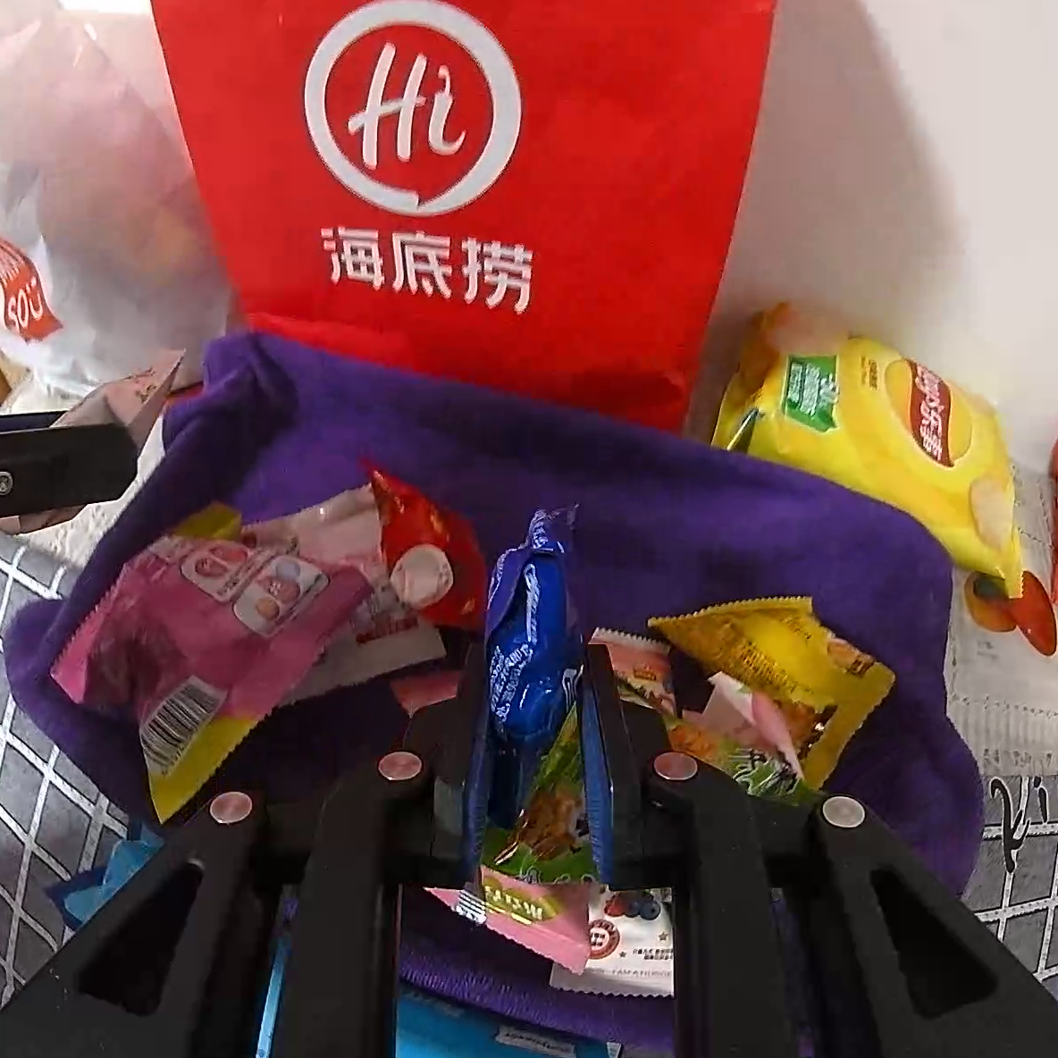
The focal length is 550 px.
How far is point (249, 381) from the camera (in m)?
0.237
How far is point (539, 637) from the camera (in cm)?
10.0
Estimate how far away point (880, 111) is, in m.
0.162
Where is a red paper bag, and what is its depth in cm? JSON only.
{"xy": [470, 144], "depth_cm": 14.9}
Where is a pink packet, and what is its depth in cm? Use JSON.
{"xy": [544, 919], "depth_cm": 10.9}
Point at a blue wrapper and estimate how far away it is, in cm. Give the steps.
Pixel: (534, 640)
Endpoints: (487, 668), (580, 666)
Span in the image = √((580 - 487)² + (668 - 666)²) = 93 px
Actual span ≈ 1.8 cm
Distance from the camera = focal length · actual span / span in the image = 550 · 1.8 / 93 = 10.6 cm
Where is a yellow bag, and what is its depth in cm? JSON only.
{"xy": [827, 402], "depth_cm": 21.9}
